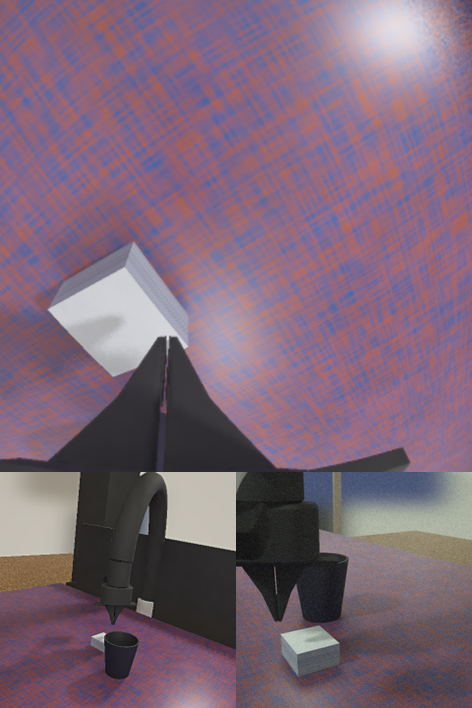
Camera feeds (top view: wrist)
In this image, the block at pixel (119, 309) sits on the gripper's left.
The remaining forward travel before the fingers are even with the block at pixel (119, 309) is 31 mm.
